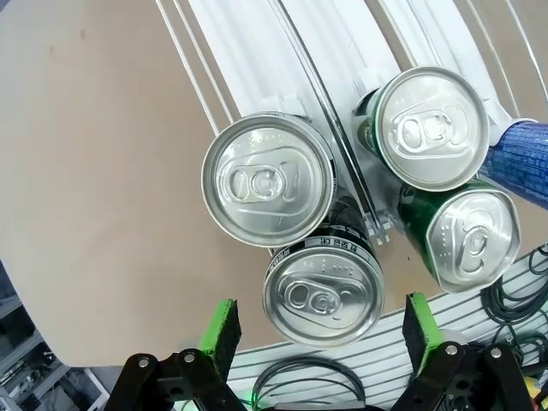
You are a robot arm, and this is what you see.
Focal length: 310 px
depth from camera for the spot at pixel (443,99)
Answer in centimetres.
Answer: About 10.7 cm.
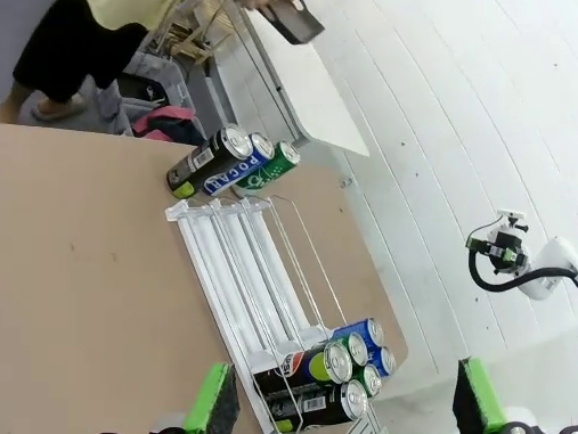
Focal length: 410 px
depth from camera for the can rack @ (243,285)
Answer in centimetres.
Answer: About 64.2 cm.
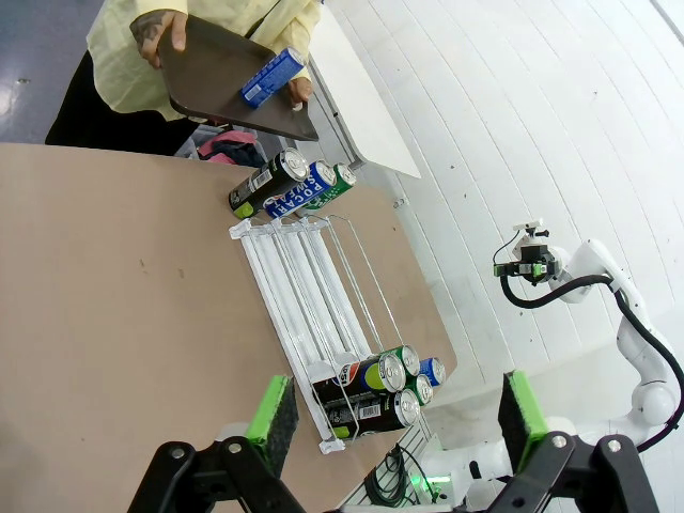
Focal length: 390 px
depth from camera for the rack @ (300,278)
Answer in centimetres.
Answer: About 66.7 cm.
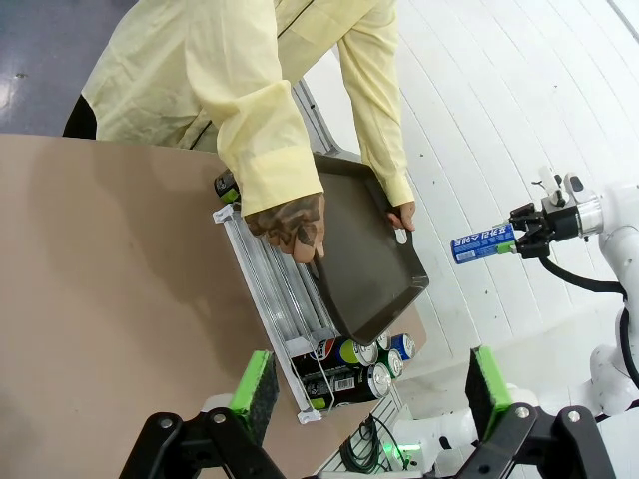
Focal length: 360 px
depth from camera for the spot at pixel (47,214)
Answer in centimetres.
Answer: About 34.6 cm.
